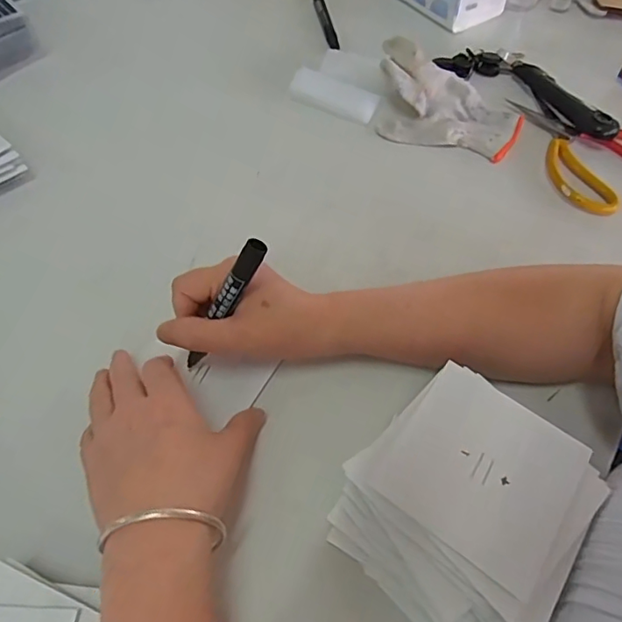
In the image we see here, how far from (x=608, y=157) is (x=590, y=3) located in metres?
0.305

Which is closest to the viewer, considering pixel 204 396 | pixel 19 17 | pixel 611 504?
pixel 611 504

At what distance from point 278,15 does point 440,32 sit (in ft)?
0.696

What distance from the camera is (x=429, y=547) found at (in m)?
0.268

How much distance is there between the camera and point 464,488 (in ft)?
0.913

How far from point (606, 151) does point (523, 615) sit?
467mm

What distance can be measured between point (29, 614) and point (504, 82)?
25.00 inches

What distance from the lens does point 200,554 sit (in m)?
0.264

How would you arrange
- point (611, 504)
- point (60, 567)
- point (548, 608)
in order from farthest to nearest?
point (60, 567) → point (611, 504) → point (548, 608)

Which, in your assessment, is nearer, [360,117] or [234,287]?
[234,287]

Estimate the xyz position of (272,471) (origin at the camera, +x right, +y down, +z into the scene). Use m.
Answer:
(-0.026, 0.109, 0.368)

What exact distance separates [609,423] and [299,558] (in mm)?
236

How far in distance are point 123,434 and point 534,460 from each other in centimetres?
22.9

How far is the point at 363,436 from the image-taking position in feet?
1.253

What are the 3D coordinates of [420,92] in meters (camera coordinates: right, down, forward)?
(0.115, -0.231, 0.539)

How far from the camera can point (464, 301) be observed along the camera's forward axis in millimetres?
364

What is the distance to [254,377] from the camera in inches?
15.29

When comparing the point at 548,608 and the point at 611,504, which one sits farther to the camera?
the point at 611,504

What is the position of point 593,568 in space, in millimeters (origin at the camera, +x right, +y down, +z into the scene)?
(137, 123, 258)

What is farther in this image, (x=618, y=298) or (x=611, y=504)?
(x=618, y=298)

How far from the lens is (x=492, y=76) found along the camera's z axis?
1.968ft

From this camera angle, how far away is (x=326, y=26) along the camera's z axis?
0.638 metres

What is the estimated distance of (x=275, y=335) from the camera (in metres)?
0.352
